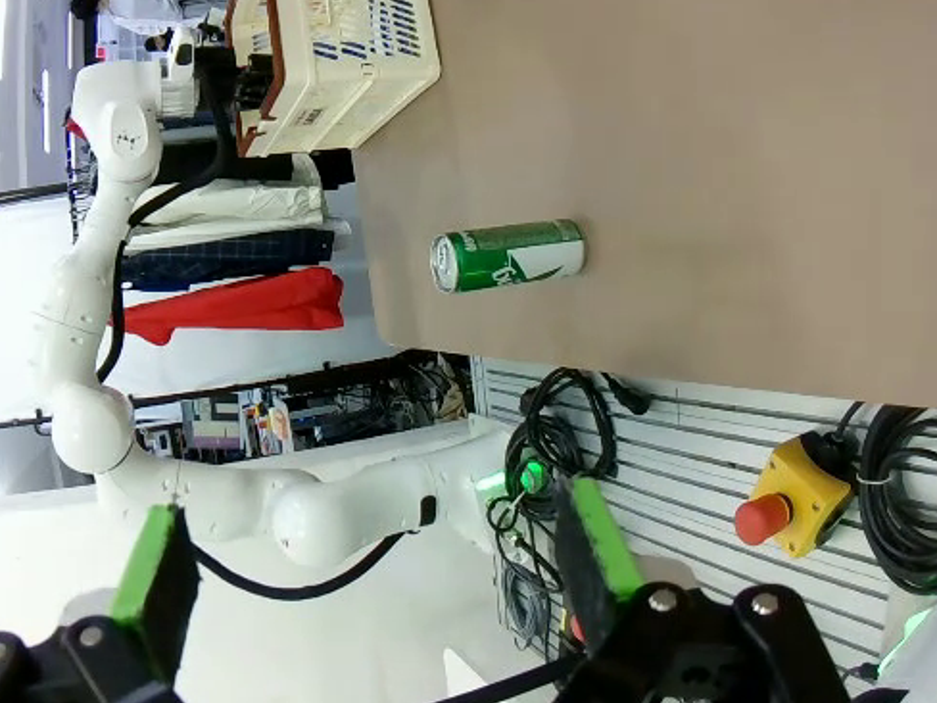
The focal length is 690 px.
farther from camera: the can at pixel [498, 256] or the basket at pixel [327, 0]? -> the basket
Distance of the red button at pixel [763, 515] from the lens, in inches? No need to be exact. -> 19 inches
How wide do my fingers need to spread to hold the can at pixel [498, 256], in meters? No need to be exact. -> 0.05 meters
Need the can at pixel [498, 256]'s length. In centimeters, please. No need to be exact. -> 14 centimeters
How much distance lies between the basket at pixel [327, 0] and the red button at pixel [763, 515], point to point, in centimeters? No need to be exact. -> 71 centimeters
